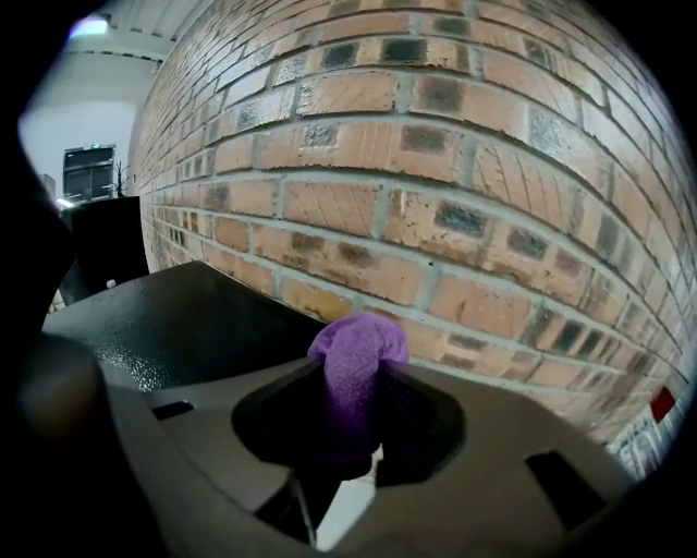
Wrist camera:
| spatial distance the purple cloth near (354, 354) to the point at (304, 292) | 0.136 m |
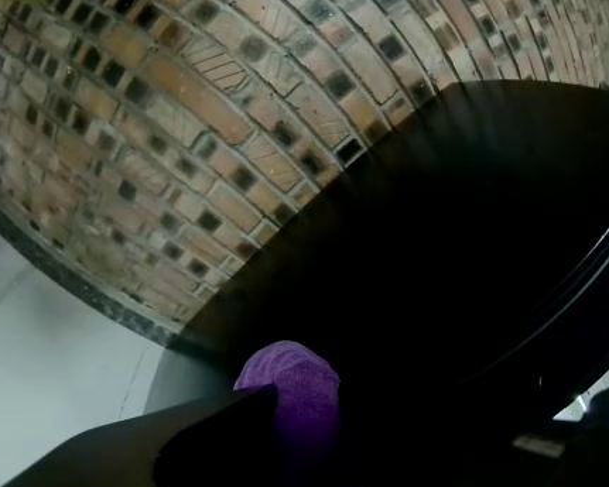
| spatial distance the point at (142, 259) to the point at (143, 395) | 0.405 m |
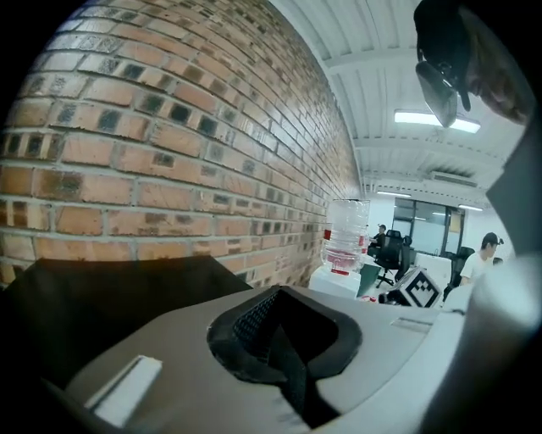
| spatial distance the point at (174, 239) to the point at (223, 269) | 0.131 m |
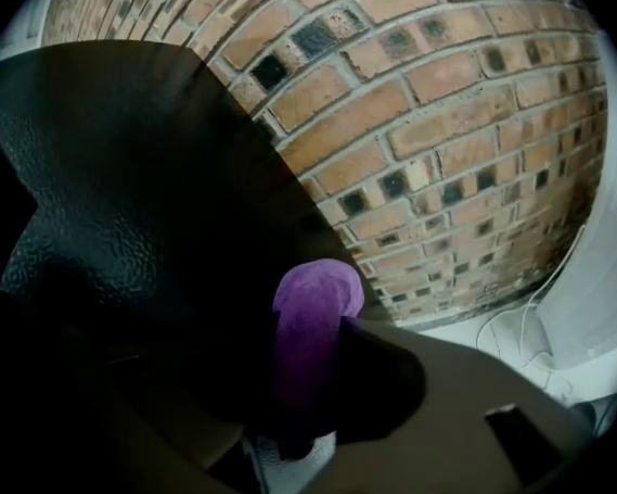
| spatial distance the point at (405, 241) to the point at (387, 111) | 0.245 m |
